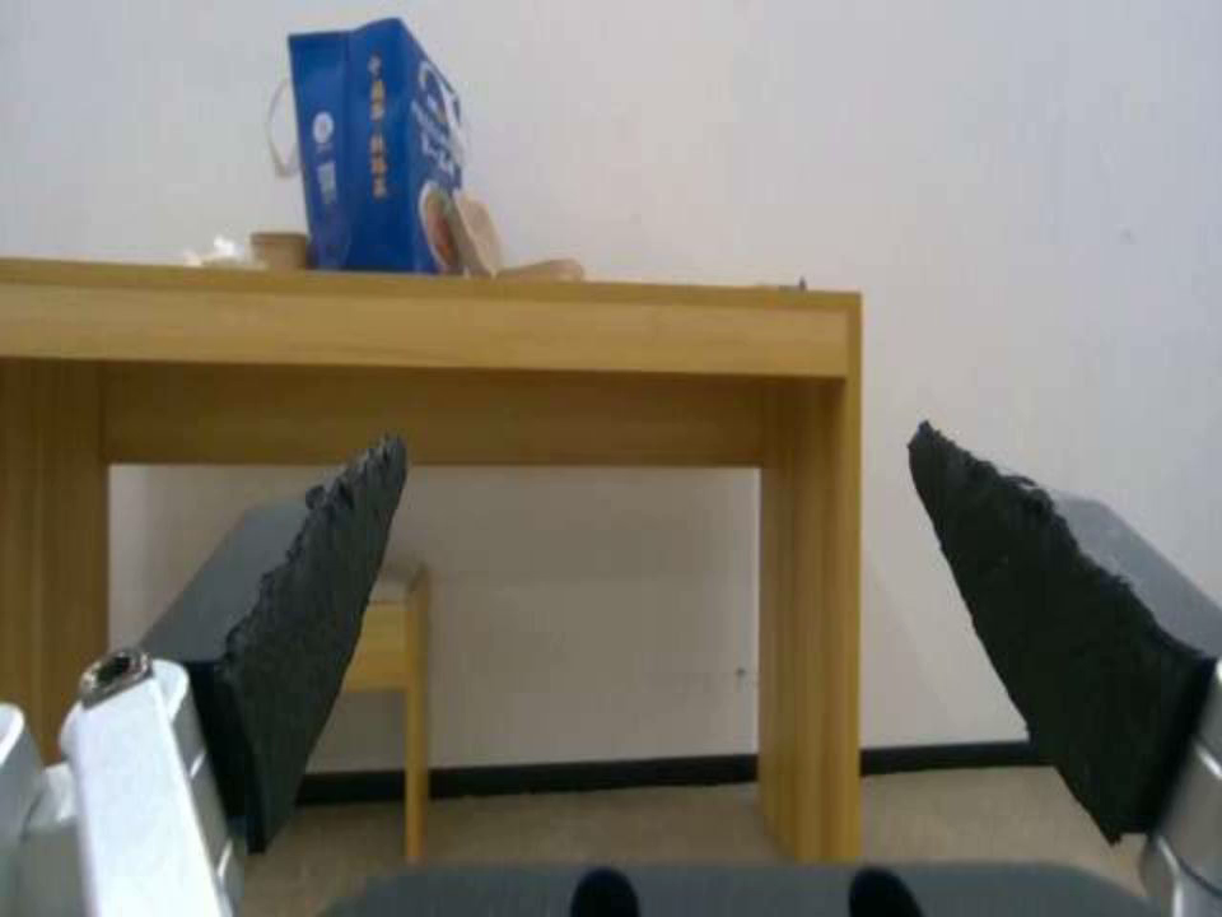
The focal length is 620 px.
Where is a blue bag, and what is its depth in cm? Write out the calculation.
Pixel: (379, 144)
Edge pixels: (300, 157), (460, 141)
Size in pixels = √((460 − 300)² + (157 − 141)²) = 161 px
Actual size ≈ 27.1 cm
Distance = focal length × actual size ÷ size in pixels = 620 × 27.1 ÷ 161 = 104.4 cm
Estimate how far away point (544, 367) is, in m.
0.979
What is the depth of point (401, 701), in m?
1.336
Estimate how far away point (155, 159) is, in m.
1.284
